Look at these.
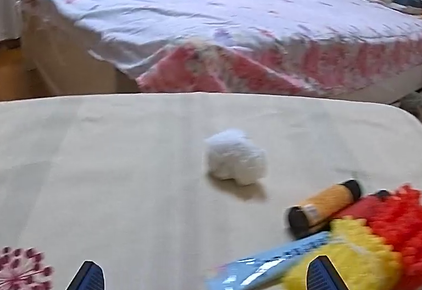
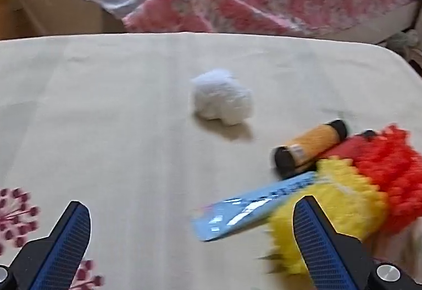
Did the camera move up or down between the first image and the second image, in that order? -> down
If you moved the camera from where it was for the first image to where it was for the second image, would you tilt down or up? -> down
